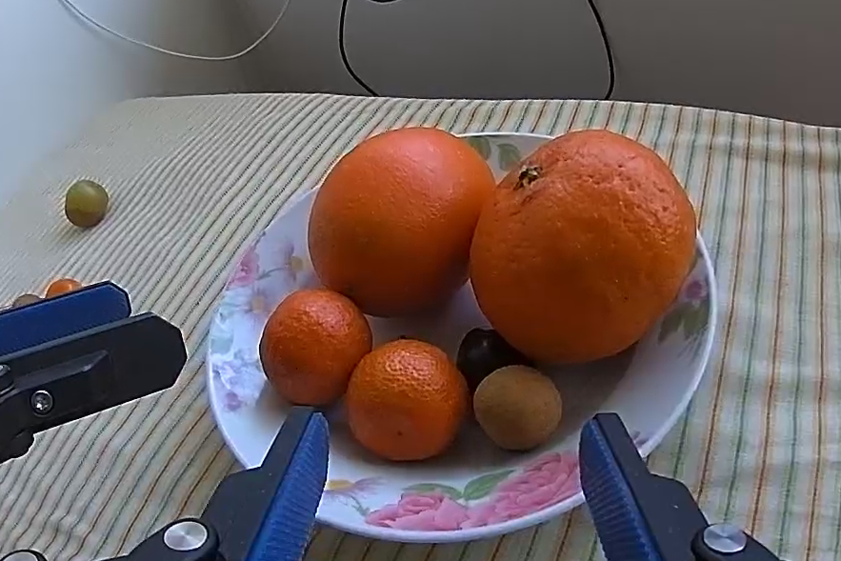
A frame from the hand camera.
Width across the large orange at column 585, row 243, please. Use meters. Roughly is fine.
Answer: 0.06 meters.
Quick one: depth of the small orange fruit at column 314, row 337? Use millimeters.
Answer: 176 millimeters.
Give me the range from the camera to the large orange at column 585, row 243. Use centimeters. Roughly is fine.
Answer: 15 centimeters.
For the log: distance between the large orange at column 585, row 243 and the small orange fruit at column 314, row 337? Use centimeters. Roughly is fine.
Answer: 9 centimeters.
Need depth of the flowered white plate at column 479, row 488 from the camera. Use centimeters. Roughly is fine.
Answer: 15 centimeters.
